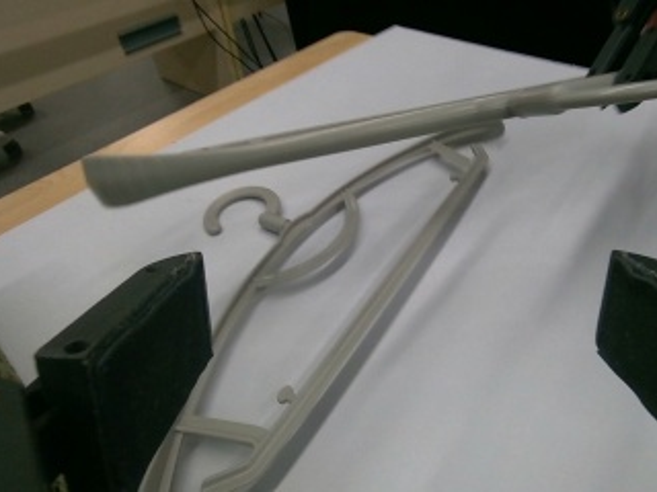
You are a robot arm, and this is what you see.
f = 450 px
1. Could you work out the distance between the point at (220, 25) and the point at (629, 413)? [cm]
170.7 cm
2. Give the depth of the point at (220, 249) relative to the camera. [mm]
354 mm
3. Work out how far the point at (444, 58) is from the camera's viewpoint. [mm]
568 mm
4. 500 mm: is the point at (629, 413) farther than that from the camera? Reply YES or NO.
NO
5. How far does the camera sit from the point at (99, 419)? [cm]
6.3 cm
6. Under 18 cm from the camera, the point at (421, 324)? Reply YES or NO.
NO
